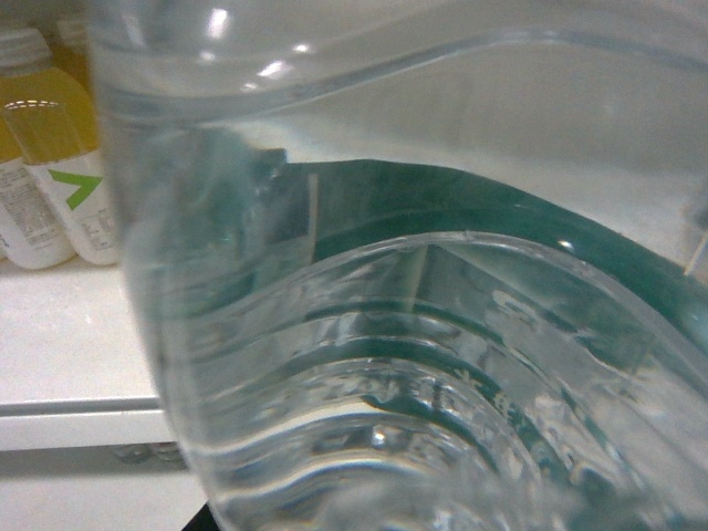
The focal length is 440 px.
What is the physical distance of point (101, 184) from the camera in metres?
0.338

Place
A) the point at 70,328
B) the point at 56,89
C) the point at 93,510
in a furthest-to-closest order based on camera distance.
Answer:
1. the point at 93,510
2. the point at 70,328
3. the point at 56,89

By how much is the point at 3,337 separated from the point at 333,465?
1.186ft

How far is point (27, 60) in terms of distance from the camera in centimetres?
27.6

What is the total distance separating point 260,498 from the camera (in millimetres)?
64

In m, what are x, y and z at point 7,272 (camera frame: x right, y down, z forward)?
(-0.336, -0.003, 0.415)

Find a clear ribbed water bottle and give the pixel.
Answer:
(422,333)

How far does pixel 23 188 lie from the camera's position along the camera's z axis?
349 millimetres

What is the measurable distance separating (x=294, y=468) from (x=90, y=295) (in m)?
0.350

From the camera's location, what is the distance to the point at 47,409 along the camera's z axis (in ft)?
0.961

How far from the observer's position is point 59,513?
0.526 m

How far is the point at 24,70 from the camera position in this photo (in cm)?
27.6

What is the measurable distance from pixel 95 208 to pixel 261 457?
310 millimetres

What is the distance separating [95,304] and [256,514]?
1.230ft

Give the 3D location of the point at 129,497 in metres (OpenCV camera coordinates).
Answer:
(-0.283, 0.271, 0.535)

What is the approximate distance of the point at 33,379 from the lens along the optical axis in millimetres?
314

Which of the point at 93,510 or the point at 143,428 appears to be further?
the point at 93,510

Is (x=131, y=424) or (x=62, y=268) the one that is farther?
(x=62, y=268)
